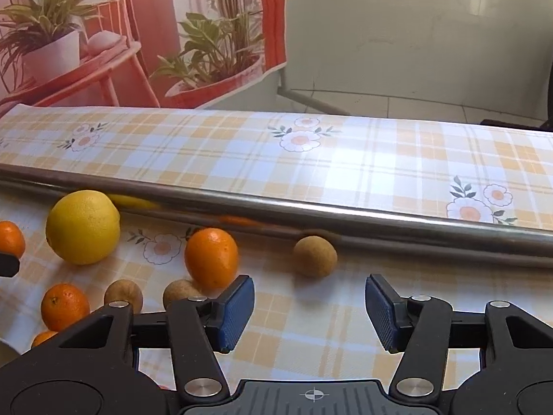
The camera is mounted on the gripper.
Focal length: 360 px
Input: For a two-finger grasp, how wide is the small brown fruit?
Output: I'd say 2.9cm.
Input: What distance separates the small brown fruit from the camera?
Output: About 22.2cm from the camera.
